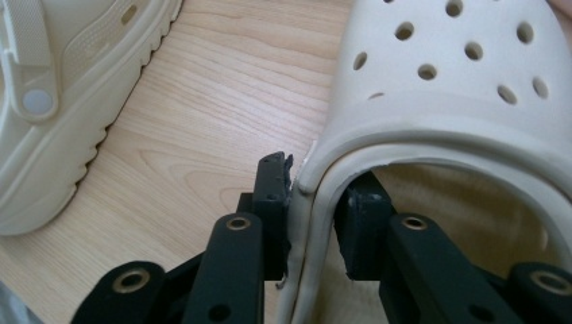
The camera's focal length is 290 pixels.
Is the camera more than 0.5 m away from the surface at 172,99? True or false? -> False
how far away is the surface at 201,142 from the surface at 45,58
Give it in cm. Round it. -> 10 cm
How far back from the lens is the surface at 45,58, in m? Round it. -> 0.17 m
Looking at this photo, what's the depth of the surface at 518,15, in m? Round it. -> 0.09 m
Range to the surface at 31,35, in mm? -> 165 mm
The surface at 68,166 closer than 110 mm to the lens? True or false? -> False
